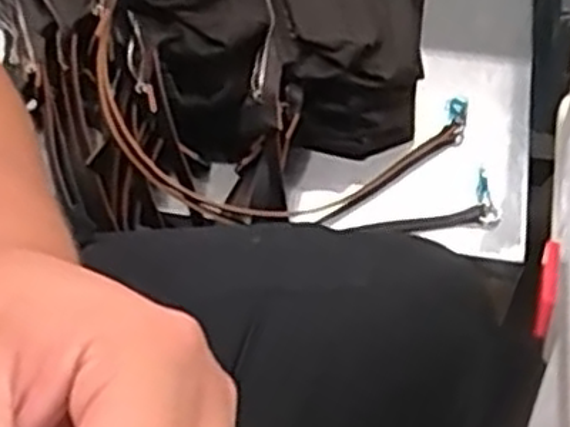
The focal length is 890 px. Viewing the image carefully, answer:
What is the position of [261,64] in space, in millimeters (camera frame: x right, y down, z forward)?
(-19, -125, 750)

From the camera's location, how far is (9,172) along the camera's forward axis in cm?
33.5

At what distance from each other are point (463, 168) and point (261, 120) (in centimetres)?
19.5

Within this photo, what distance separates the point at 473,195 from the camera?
2.549 ft

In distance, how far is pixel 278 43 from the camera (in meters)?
0.76

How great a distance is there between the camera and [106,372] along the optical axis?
211 mm

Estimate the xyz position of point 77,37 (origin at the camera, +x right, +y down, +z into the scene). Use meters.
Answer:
(-0.175, -0.149, 0.770)

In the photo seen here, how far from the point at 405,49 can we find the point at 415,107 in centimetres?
6.9

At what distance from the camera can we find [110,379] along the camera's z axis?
21.0 centimetres

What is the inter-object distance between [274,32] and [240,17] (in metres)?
0.04

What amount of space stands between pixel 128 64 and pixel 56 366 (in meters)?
0.54

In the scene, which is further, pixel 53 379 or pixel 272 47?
pixel 272 47

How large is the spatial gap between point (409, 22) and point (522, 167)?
0.17 meters

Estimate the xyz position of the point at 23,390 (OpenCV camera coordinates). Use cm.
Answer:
(-6.2, 4.2, 21.8)

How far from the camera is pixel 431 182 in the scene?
0.80 meters

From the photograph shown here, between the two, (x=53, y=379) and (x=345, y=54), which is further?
(x=345, y=54)

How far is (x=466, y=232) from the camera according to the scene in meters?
0.76

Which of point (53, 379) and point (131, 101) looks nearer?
point (53, 379)

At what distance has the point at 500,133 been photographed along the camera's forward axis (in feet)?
2.73

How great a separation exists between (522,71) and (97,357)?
0.74 meters

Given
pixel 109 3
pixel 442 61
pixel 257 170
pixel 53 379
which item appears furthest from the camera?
pixel 442 61

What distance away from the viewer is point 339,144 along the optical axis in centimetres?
80.1

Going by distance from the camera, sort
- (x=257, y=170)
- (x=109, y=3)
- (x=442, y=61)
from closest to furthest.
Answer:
(x=109, y=3) → (x=257, y=170) → (x=442, y=61)
